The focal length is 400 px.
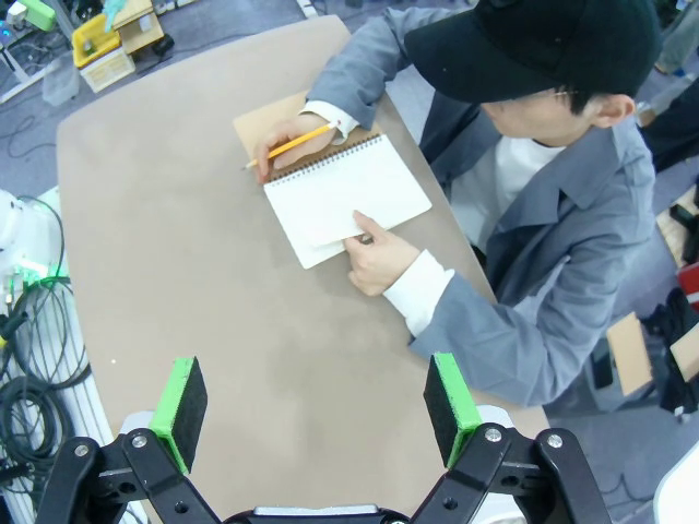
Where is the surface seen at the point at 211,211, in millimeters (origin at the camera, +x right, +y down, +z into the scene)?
(-207, -89, 562)

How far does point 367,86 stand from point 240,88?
222mm

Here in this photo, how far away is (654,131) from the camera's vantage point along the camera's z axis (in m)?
1.28

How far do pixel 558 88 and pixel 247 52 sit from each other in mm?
578

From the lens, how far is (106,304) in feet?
1.70

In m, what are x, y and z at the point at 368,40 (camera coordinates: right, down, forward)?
(0.029, -0.380, 0.581)

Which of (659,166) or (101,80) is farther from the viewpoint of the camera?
(101,80)

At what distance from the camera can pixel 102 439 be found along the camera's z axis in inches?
23.27

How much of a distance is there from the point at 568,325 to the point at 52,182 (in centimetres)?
199.1

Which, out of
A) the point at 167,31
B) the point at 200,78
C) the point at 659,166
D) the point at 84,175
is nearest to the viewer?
the point at 84,175

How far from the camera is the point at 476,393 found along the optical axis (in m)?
0.52

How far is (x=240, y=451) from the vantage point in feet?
1.58

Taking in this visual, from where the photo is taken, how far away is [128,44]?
146.3cm

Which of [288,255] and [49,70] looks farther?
[49,70]

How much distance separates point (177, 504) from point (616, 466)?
1888mm

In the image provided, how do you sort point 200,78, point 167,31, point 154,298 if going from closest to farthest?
point 154,298, point 200,78, point 167,31

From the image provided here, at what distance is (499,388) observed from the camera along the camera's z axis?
46.8cm

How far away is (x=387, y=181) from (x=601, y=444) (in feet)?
4.95

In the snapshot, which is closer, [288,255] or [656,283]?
[288,255]

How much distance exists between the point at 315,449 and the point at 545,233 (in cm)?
43.6

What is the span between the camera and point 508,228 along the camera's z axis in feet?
2.00

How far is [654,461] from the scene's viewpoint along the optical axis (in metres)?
1.30

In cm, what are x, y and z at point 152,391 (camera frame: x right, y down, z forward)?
(-27.9, 17.0, 49.4)
